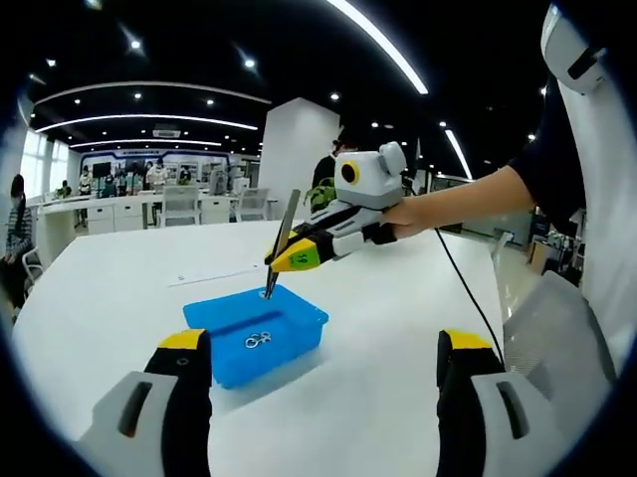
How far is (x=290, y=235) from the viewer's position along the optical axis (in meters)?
0.239

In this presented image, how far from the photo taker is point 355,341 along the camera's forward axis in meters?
0.293

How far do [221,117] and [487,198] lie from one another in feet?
17.797

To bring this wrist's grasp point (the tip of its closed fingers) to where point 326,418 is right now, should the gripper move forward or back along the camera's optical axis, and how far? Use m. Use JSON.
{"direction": "forward", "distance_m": 0.040}

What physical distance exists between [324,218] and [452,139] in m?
4.857

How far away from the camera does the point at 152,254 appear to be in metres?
0.473

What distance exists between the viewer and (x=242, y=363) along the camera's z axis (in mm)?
178

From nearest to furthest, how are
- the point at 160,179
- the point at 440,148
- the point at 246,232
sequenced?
the point at 246,232 < the point at 160,179 < the point at 440,148

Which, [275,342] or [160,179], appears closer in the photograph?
[275,342]

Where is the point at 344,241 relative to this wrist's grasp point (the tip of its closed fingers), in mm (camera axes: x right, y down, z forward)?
(20, -56, 102)

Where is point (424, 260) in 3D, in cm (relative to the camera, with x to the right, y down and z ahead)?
(40.8, 8.7, 77.0)

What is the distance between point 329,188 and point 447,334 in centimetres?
80.1

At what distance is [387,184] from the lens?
0.748 feet

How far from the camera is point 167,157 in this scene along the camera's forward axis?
13.757 feet

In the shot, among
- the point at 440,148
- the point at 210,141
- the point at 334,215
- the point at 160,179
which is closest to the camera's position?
the point at 334,215

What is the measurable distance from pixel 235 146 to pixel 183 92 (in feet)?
8.823

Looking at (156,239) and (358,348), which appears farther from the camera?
(156,239)

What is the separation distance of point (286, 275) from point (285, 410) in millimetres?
362

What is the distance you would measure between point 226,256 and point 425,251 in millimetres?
852

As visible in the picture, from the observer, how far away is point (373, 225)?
23.1 centimetres

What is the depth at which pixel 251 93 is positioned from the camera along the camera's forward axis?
122.50 inches

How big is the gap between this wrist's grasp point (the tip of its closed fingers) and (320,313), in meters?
0.165

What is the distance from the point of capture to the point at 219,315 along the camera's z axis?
10.49 inches

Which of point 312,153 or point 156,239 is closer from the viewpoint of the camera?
point 156,239

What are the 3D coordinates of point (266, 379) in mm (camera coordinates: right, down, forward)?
(-67, 165, 201)

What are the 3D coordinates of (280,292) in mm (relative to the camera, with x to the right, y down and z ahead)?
(-70, 88, 334)

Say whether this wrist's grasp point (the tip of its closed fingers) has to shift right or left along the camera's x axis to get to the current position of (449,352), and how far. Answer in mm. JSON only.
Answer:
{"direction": "right", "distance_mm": 57}
